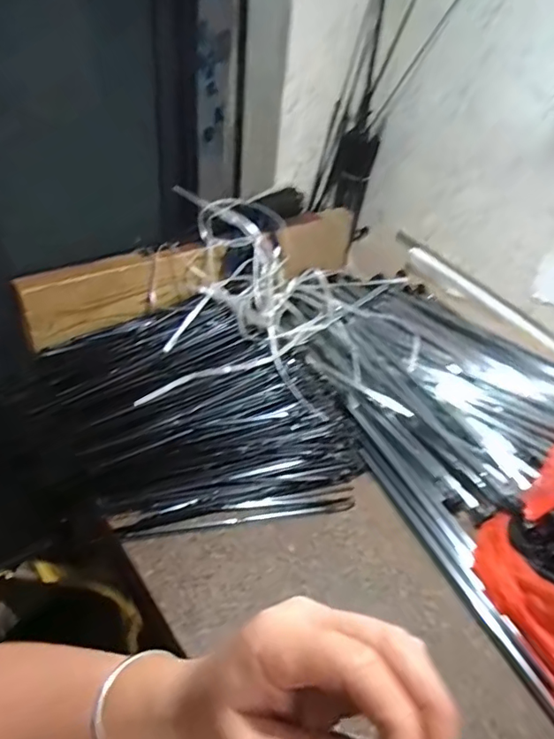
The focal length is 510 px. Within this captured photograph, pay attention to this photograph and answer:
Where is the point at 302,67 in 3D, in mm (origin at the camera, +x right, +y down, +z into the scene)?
(37, -444, 758)

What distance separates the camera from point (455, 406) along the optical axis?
2.352 ft

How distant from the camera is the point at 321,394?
0.652 meters

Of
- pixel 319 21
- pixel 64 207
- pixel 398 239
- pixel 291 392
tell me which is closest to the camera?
pixel 291 392

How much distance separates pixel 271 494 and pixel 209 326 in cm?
23.7

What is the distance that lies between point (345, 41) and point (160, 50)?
0.363 metres

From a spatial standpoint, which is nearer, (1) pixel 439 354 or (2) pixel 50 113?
(1) pixel 439 354

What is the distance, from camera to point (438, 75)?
76.5cm

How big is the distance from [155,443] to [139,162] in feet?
2.851

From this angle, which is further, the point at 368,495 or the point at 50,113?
the point at 50,113

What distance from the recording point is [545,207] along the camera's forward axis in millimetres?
729

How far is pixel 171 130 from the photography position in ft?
3.764

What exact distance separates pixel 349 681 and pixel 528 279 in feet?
2.415

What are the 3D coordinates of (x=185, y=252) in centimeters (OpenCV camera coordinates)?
(-13.3, -17.0, 74.0)

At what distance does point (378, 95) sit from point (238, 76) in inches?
9.54

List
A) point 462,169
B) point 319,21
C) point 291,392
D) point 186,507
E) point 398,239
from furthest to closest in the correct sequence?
point 398,239
point 462,169
point 319,21
point 291,392
point 186,507

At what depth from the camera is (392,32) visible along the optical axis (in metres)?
0.766

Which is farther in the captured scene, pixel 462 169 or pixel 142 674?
pixel 462 169

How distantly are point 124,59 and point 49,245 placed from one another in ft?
2.033

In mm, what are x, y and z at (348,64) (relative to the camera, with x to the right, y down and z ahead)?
(110, -474, 802)

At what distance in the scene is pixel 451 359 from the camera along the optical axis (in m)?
0.766

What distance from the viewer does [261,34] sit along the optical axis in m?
0.688

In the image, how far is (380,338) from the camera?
29.85 inches
